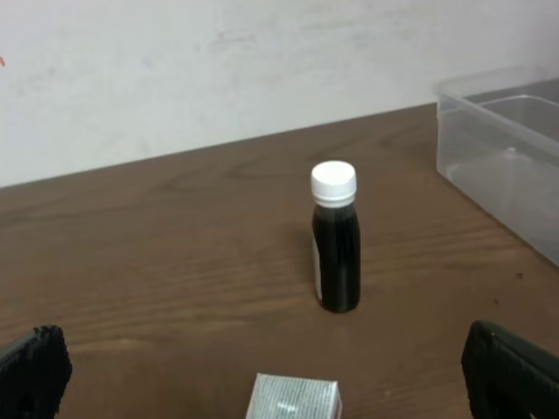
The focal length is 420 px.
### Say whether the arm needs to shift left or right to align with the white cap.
Right.

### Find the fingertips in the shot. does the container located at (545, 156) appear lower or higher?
Higher.

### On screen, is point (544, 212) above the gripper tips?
Yes.

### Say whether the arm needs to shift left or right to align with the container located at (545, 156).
Right.

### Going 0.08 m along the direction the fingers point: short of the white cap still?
Yes.

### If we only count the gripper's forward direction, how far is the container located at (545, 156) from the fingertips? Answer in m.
0.222 m.

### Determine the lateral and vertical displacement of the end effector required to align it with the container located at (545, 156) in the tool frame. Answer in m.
Right 0.217 m, down 0.038 m.

